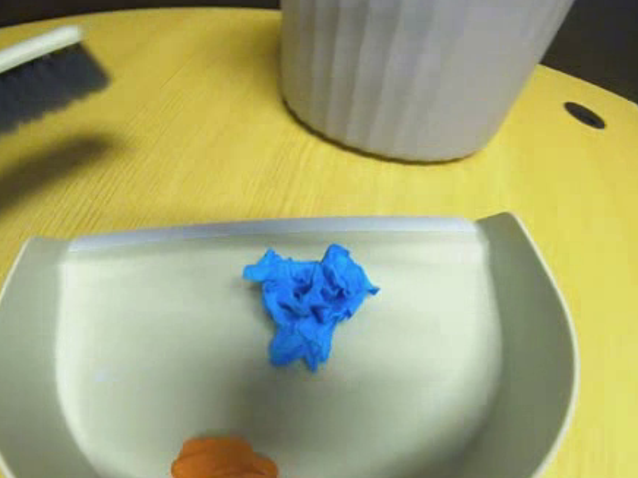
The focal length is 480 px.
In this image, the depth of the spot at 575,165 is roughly 41.6 cm.
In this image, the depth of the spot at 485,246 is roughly 19.7 cm.
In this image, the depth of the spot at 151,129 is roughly 38.1 cm.
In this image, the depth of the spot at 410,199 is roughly 34.8 cm.
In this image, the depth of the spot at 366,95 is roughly 32.5 cm.
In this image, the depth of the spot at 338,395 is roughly 16.5 cm.
